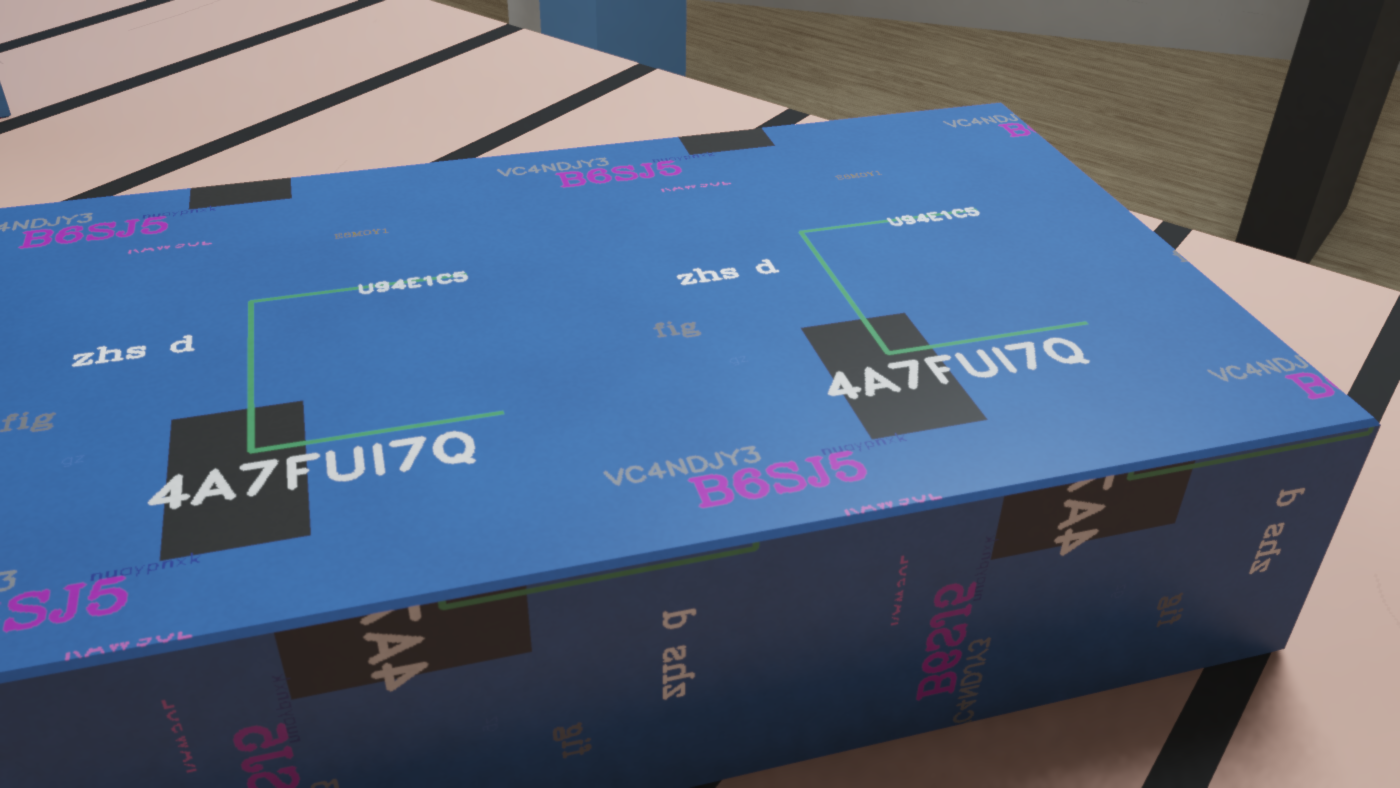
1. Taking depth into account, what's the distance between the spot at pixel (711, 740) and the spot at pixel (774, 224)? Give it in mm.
About 86 mm, straight-line.
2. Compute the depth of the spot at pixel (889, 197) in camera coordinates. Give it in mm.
About 216 mm.
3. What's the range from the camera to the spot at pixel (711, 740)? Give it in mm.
Roughly 166 mm from the viewpoint.
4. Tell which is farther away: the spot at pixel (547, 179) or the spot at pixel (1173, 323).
The spot at pixel (547, 179) is the farther one.
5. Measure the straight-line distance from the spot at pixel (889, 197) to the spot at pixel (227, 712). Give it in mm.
Straight line: 134 mm.
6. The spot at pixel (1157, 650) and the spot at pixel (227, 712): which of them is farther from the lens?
The farther one is the spot at pixel (1157, 650).
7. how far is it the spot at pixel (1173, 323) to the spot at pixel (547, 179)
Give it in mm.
I get 106 mm.
